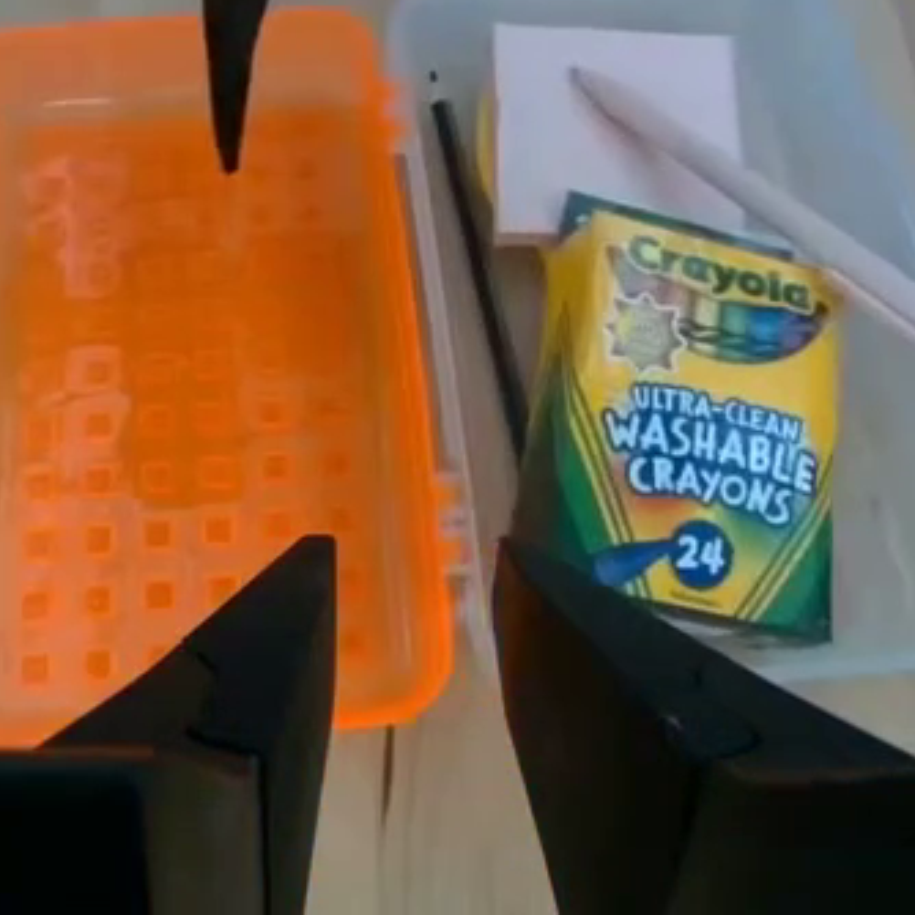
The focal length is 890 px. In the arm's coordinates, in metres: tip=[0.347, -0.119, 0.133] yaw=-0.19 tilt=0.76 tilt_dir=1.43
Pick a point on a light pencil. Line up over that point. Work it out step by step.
Light pencil: at (795, 215)
Spot straight below the gripper: (399, 705)
Gap right in the picture ≈ 0.109 m
Gap up in the picture ≈ 0.122 m
Picture right, in the arm's axes = (cos(yaw), sin(yaw)) = (cos(-0.19), sin(-0.19)) = (0.982, -0.189)
Picture up, in the arm's axes = (-sin(yaw), cos(yaw)) = (0.189, 0.982)
Move = gap right · picture right + gap up · picture up = 0.109 · (0.982, -0.189) + 0.122 · (0.189, 0.982) = (0.130, 0.099) m
Goal = tip + move = (0.347, -0.119) + (0.130, 0.099) = (0.477, -0.020) m
Length of the move = √(0.130² + 0.099²) = 0.163 m
Lined up already (within 0.02 m)? 0.163 ≥ 0.02, so no
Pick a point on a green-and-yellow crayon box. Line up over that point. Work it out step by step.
Green-and-yellow crayon box: at (697, 406)
Spot straight below the gripper: (399, 705)
Gap right in the picture ≈ 0.073 m
Gap up in the picture ≈ 0.065 m
Picture right, in the arm's axes = (cos(yaw), sin(yaw)) = (cos(-0.19), sin(-0.19)) = (0.982, -0.189)
Picture up, in the arm's axes = (-sin(yaw), cos(yaw)) = (0.189, 0.982)
Move = gap right · picture right + gap up · picture up = 0.073 · (0.982, -0.189) + 0.065 · (0.189, 0.982) = (0.084, 0.050) m
Goal = tip + move = (0.347, -0.119) + (0.084, 0.050) = (0.431, -0.069) m
Length of the move = √(0.084² + 0.050²) = 0.098 m
Lined up already (within 0.02 m)? 0.098 ≥ 0.02, so no
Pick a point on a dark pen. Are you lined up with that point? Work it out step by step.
Dark pen: at (472, 261)
Spot straight below the gripper: (399, 705)
Gap right in the picture ≈ 0.026 m
Gap up in the picture ≈ 0.130 m
Picture right, in the arm's axes = (cos(yaw), sin(yaw)) = (cos(-0.19), sin(-0.19)) = (0.982, -0.189)
Picture up, in the arm's axes = (-sin(yaw), cos(yaw)) = (0.189, 0.982)
Move = gap right · picture right + gap up · picture up = 0.026 · (0.982, -0.189) + 0.130 · (0.189, 0.982) = (0.050, 0.123) m
Goal = tip + move = (0.347, -0.119) + (0.050, 0.123) = (0.397, 0.004) m
Length of the move = √(0.050² + 0.123²) = 0.133 m
Lined up (within 0.02 m)? 0.133 ≥ 0.02, so no
